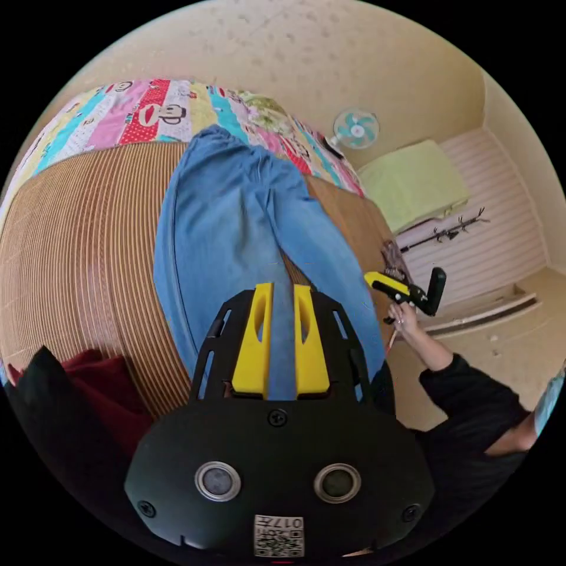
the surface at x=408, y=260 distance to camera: 73 in
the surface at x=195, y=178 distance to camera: 10 in
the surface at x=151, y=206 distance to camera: 8 in
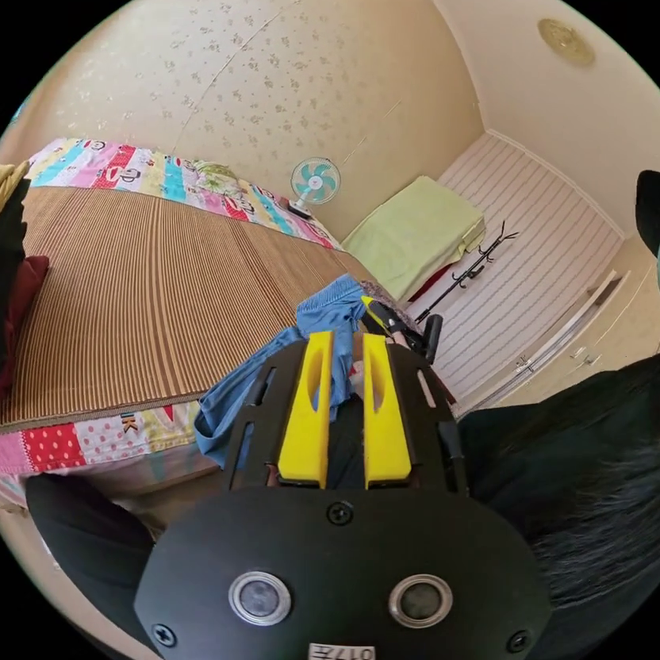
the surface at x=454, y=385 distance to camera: 83 in
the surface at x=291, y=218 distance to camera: 49 in
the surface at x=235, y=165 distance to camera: 44 in
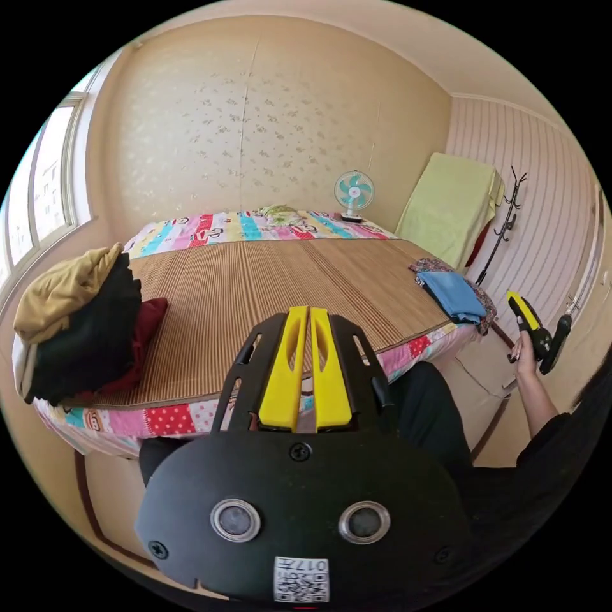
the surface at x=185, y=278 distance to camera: 22 in
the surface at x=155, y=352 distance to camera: 14 in
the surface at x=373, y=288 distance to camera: 26 in
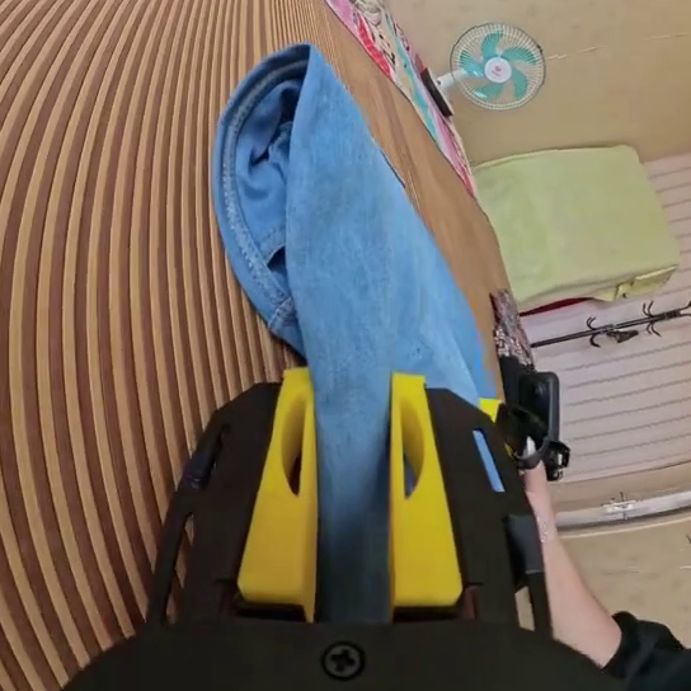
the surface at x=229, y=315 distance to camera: 6 in
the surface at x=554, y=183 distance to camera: 67 in
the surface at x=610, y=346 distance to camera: 74 in
